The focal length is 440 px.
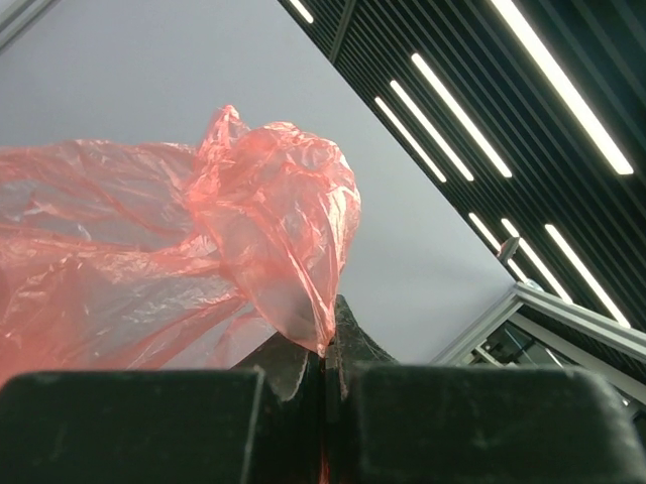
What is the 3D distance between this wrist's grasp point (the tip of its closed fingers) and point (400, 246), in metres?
0.761

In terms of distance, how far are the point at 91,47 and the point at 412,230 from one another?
0.699 m

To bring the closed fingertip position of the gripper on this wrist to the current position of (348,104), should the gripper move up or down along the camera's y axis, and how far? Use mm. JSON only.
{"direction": "up", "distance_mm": 289}

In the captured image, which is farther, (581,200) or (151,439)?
(581,200)

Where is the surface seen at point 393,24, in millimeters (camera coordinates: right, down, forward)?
(516, -1596, 3187)

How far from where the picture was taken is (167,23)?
2.652 feet

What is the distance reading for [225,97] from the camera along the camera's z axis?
833 mm

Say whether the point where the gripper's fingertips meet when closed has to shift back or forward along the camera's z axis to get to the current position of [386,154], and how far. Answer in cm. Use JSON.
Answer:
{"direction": "forward", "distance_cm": 72.4}

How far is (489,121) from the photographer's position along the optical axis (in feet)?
10.160

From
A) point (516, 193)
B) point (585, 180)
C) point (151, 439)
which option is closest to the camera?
point (151, 439)

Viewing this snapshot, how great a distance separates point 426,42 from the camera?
2.972 m

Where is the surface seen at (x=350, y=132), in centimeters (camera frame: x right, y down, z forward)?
(5.5, -21.6, 86.2)

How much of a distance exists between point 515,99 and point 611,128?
2.053 feet

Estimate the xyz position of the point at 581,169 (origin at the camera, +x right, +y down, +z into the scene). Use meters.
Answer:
(1.551, -0.432, 2.571)

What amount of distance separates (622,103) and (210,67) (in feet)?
6.530

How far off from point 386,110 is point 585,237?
222.1cm

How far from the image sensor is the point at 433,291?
910 mm

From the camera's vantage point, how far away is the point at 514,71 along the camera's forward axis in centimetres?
242.1

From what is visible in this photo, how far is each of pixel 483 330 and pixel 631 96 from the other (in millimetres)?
1678

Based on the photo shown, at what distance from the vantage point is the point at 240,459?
1.21 inches

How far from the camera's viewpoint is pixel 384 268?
895 mm

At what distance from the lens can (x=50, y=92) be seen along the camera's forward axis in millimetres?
802

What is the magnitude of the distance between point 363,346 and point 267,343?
0.021m

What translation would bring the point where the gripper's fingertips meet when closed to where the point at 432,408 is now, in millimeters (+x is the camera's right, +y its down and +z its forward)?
(8, -7, -117)

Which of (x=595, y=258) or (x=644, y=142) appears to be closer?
(x=644, y=142)

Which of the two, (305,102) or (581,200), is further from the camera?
(581,200)

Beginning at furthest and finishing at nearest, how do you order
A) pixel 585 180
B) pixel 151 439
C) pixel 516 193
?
pixel 516 193, pixel 585 180, pixel 151 439
